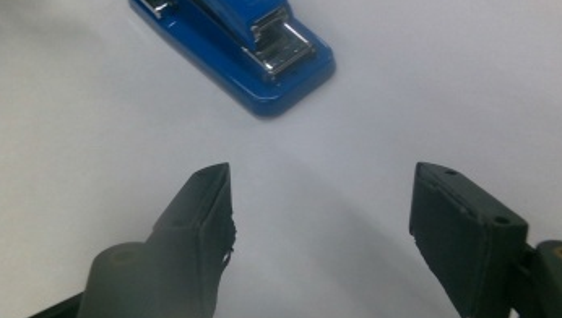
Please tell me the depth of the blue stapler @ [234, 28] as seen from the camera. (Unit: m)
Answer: Looks like 0.159 meters.
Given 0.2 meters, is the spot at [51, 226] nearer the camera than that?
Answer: Yes
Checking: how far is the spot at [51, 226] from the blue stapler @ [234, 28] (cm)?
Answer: That's roughly 11.6 centimeters.
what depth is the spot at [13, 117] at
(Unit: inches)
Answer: Maybe 7.1 inches.
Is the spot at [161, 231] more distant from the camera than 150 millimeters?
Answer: No
